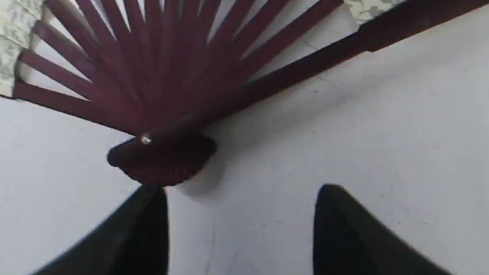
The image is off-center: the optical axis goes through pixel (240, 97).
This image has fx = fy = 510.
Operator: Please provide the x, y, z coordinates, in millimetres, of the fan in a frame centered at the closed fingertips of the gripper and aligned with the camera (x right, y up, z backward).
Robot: (-71, 81, -159)
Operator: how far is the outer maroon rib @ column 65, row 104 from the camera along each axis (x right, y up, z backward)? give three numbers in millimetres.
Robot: (-102, -2, -297)
